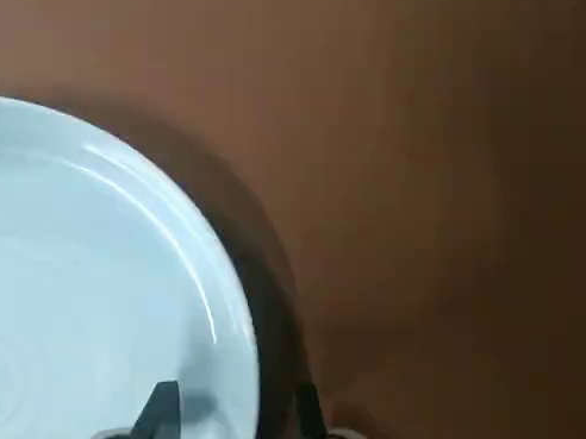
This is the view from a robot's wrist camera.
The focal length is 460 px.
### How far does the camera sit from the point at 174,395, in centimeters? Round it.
approx. 14cm

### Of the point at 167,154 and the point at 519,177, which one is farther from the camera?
the point at 519,177

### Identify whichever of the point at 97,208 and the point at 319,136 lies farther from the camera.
the point at 319,136

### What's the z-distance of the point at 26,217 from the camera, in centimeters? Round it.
approx. 15cm

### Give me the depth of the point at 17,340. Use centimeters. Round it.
approx. 15cm

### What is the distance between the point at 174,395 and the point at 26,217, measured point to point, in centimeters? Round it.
approx. 8cm

